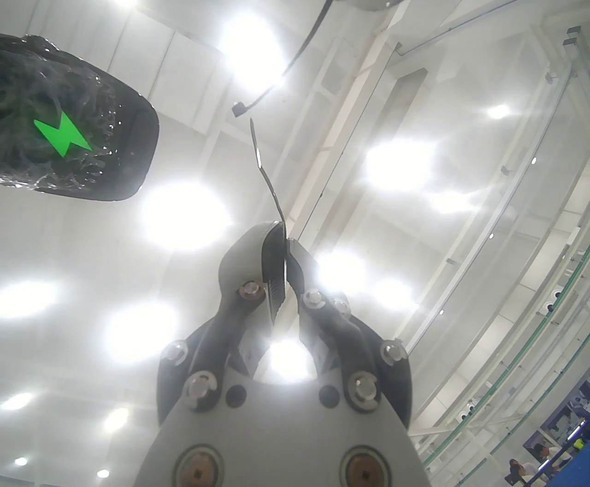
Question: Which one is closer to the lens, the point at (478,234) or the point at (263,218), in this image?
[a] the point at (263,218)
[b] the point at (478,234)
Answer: b

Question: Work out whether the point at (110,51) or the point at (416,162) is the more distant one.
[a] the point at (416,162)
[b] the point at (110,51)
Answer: a

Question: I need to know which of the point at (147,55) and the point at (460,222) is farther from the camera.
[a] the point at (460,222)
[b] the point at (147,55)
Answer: a

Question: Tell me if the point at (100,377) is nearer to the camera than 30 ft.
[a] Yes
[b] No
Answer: a

